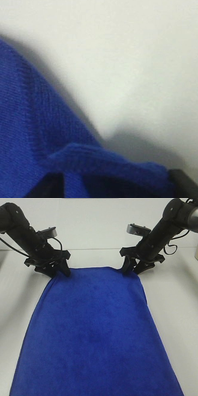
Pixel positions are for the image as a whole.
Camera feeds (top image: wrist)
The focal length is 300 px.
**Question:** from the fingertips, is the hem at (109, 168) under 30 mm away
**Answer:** yes

